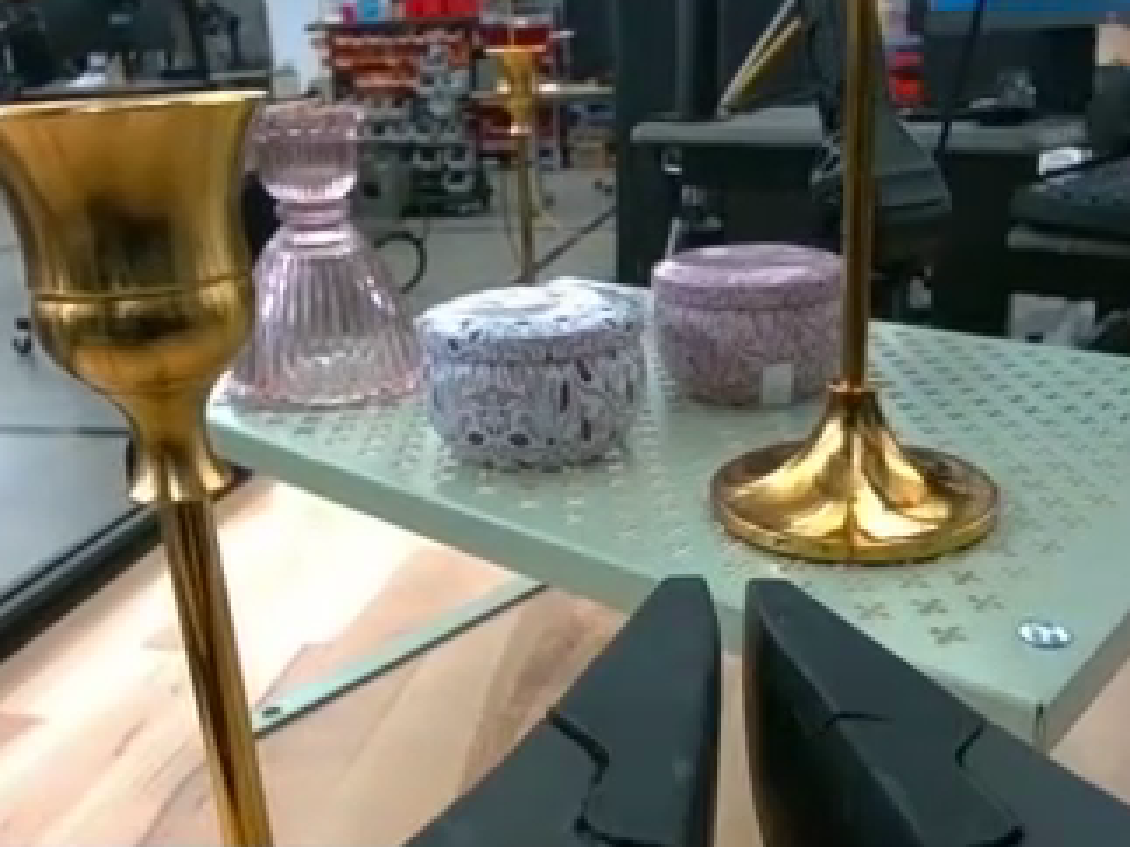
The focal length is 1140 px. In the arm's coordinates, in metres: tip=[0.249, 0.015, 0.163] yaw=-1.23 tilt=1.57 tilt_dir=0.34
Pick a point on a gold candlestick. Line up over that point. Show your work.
Gold candlestick: pixel (145, 278)
Going straight down, the gripper lands: below the image
Error right in the image ≈ -0.063 m
Error up in the image ≈ 0.029 m
Image right, in the arm's axes = (cos(yaw), sin(yaw)) = (cos(-1.23), sin(-1.23)) = (0.334, -0.942)
Image up, in the arm's axes = (-sin(yaw), cos(yaw)) = (0.942, 0.334)
Move = error right × image right + error up × image up = -0.063 × (0.334, -0.942) + 0.029 × (0.942, 0.334) = (0.006, 0.069) m
New position = tip + move = (0.249, 0.015) + (0.006, 0.069) = (0.255, 0.084) m
Distance to move = √(0.006² + 0.069²) = 0.069 m
Lined up to begin with (within 0.02 m)? 0.069 ≥ 0.02, so no
